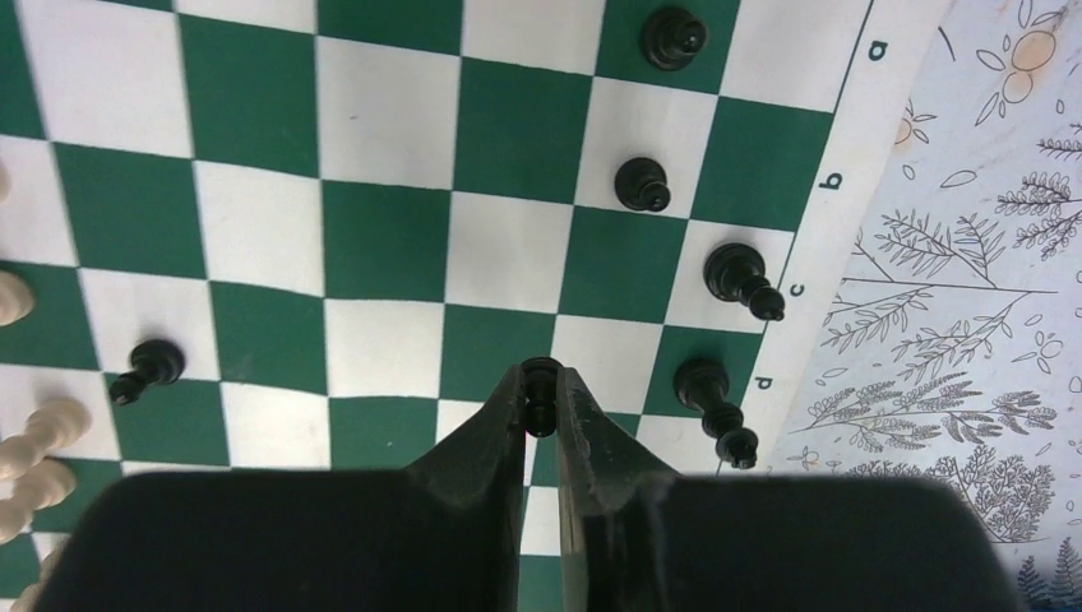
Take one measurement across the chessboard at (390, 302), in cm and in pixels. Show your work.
Actual size ≈ 25.5 cm
Edge pixels: (36, 302), (828, 302)
Size in pixels = 828 - 36 = 792 px
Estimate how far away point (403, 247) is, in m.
0.169
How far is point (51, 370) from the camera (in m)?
0.178
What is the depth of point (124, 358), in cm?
17.8
